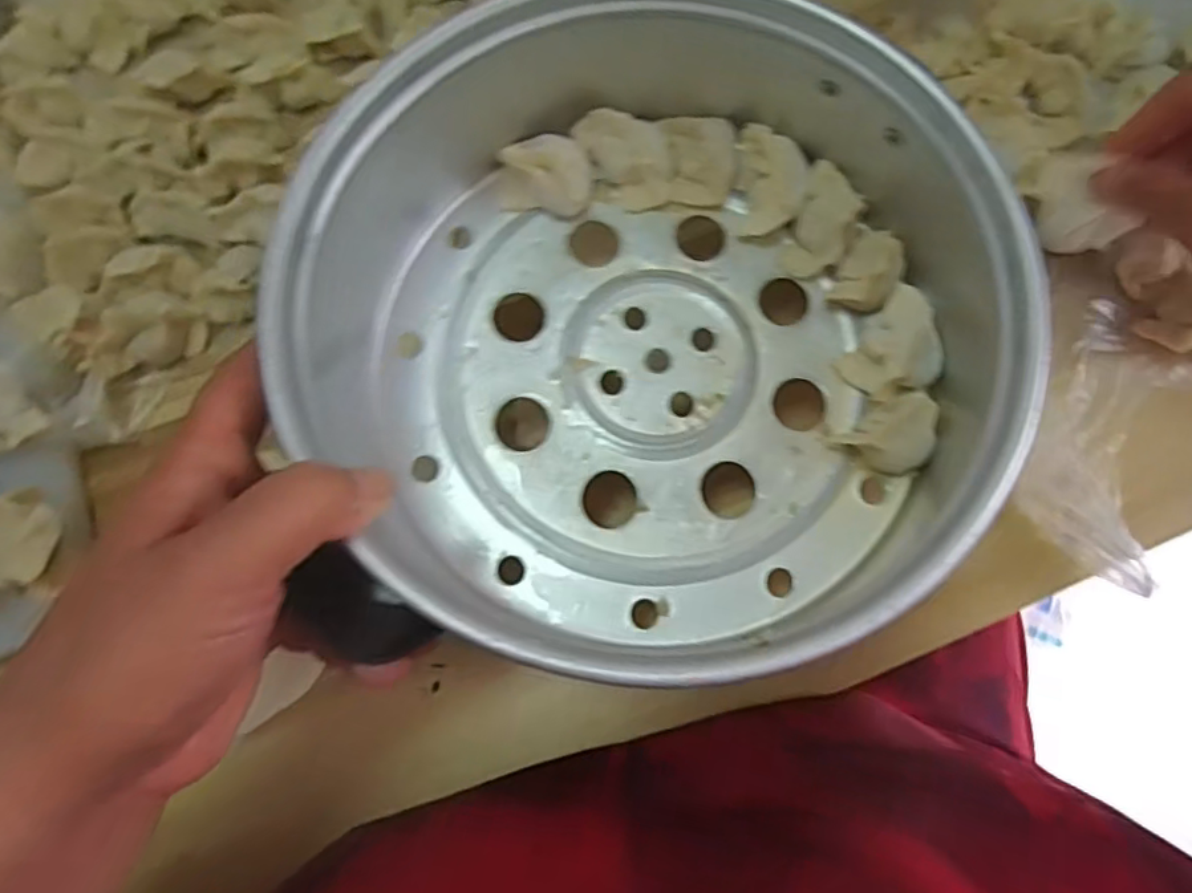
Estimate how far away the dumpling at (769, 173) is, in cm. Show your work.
Opposite edges: (763, 124), (764, 238)
Physical size ≈ 5.3 cm
Size in the image = √((764 - 763)² + (238 - 124)²) = 114 px
Focal length ≈ 750 px
Depth = focal length · physical size / size in the image = 750 · 5.3 / 114 = 34.9 cm
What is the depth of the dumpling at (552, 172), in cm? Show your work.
Opposite edges: (498, 177), (594, 178)
Physical size ≈ 4.5 cm
Size in the image = √((594 - 498)² + (178 - 177)²) = 96 px
Depth = focal length · physical size / size in the image = 750 · 4.5 / 96 = 35.2 cm
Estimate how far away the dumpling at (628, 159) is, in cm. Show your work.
Opposite edges: (622, 111), (622, 208)
Physical size ≈ 4.5 cm
Size in the image = 208 - 111 = 97 px
Depth = focal length · physical size / size in the image = 750 · 4.5 / 97 = 34.8 cm
